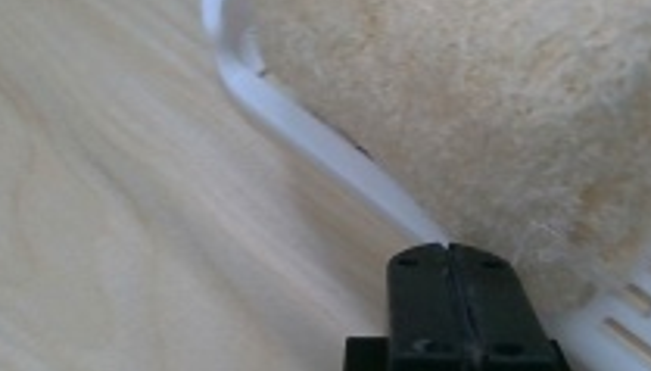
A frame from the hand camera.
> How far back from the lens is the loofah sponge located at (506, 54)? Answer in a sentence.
It's roughly 3.8 inches from the lens.
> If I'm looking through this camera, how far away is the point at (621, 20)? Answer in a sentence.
The point at (621, 20) sits about 3.6 inches away.
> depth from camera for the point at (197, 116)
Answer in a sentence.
It's about 6.3 inches away.
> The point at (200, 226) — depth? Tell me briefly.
5.7 inches.
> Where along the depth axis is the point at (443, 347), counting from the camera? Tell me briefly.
Roughly 3.0 inches.
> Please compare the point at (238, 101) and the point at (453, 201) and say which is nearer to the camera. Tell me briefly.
the point at (453, 201)
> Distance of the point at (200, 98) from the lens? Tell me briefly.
Somewhere near 6.4 inches.
